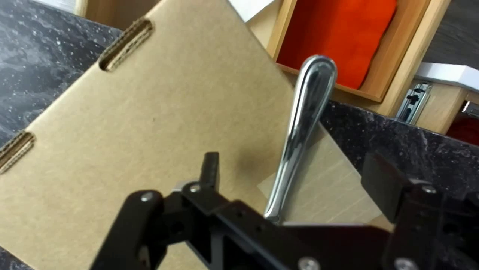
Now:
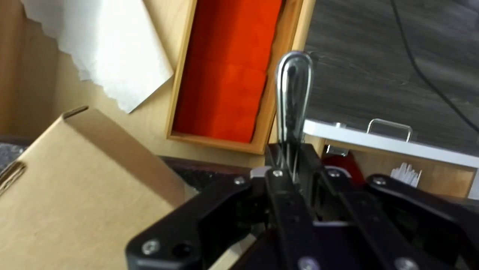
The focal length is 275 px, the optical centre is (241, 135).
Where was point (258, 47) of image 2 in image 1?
out of view
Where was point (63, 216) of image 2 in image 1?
[186, 104]
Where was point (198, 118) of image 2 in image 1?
[304, 51]
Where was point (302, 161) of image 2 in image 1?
on the gripper
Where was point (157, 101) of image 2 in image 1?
[259, 25]
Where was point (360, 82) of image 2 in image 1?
[467, 56]
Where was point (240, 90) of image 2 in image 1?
[360, 21]
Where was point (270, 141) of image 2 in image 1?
[392, 86]
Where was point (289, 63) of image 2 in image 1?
moved
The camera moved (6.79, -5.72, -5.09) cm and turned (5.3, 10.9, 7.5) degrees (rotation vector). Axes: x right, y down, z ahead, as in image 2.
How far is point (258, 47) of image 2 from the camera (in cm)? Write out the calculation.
In image 1: out of view, so can't triangulate
Depth by eye: about 44.4 cm
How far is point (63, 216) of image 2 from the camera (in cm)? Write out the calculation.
In image 1: (186, 104)
Lens distortion: small
With the camera's turn undone = (186, 104) rotated by (-5.3, -10.9, -7.5) degrees = (127, 140)
Shift in y = 140 - 216 = -76 px
Pixels from centre = 140 - 135 = 5 px
Depth = (focal length * move down - pixels from centre * move ahead) / shift = (275 * (-5.72) - 5 * (-5.09)) / (-76) = (-1573 - (-25.45)) / (-76) = -1547.55 / (-76) = 20.4 cm
